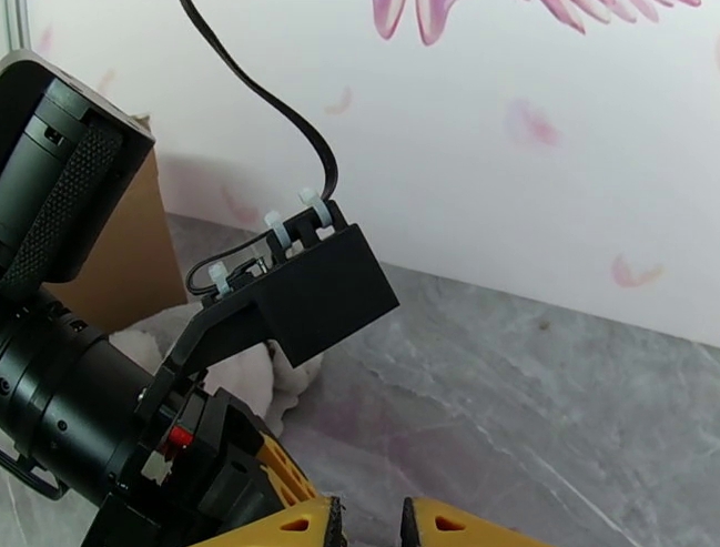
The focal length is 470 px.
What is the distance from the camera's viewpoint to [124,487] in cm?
11.9

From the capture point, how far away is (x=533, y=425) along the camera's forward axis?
394 millimetres

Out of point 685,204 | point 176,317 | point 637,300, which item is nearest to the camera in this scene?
point 176,317

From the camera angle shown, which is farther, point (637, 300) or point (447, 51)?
point (637, 300)

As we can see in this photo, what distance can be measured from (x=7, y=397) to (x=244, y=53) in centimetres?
44.0

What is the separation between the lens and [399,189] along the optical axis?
50.2 cm

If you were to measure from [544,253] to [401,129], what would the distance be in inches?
8.11

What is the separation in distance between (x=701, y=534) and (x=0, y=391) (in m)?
0.512

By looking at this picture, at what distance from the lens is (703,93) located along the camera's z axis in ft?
1.069

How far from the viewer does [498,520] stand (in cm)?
32.0

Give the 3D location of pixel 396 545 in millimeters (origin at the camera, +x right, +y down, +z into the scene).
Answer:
(27, 203, 305)

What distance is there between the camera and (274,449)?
18.1 centimetres

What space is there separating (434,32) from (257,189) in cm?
28.4

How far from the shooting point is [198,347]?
0.470 ft

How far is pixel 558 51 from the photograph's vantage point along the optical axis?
363 millimetres

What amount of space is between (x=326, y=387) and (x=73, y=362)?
306mm

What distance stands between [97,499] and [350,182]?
1.433 ft

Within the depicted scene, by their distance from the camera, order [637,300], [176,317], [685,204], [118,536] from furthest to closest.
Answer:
[637,300], [685,204], [176,317], [118,536]

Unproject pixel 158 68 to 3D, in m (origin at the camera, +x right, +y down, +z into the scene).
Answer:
(-0.249, -0.253, 0.493)

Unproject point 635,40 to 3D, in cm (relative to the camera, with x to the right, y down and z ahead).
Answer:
(25.0, -21.5, 32.7)

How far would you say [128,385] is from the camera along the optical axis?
140 millimetres

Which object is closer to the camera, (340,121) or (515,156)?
(515,156)
